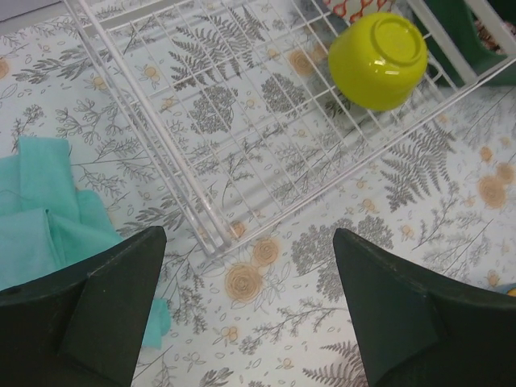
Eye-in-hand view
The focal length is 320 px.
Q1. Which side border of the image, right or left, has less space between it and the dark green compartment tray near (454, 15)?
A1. Right

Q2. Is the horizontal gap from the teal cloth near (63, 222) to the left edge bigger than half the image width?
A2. No

